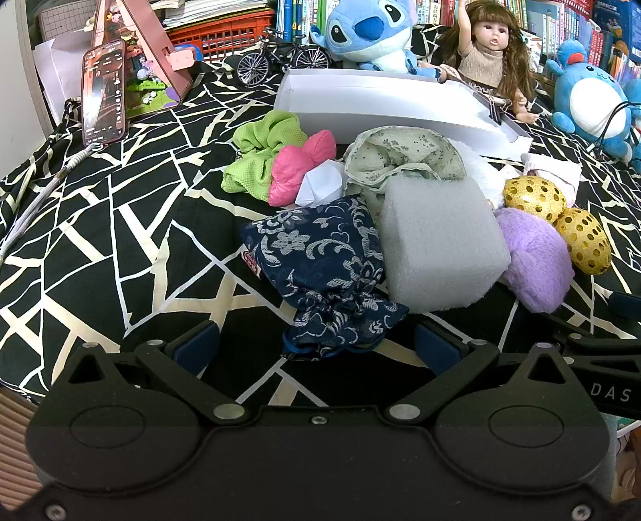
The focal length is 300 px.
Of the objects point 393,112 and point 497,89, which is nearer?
point 393,112

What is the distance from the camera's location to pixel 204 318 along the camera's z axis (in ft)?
0.51

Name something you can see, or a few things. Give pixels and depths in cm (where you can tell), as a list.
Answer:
- grey foam block (437, 245): 13.1 cm
- phone (103, 93): 30.5 cm
- pale green floral cloth (401, 156): 17.2 cm
- green mesh cloth (261, 152)
- navy floral drawstring pouch (321, 273): 14.1 cm
- black bedspread (120, 249): 18.8 cm

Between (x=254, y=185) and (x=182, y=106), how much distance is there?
320mm

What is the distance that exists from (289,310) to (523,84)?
578 millimetres

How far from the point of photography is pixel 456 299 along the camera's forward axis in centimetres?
14.9

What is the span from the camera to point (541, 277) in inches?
5.61

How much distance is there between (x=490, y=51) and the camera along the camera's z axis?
38.7 cm

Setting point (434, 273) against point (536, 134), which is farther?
point (536, 134)

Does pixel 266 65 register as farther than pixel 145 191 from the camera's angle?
Yes

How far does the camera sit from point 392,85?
0.42m

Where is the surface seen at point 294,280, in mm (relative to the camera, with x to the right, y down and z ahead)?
(-11, 13, 139)

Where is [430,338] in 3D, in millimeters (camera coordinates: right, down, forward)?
(47, 36, 117)

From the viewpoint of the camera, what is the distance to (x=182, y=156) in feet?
0.90

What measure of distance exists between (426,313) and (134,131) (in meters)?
0.42

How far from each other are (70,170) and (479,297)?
0.45 m

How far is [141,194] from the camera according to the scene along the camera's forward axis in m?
0.23

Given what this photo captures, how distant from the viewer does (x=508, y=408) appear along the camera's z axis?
0.170 ft
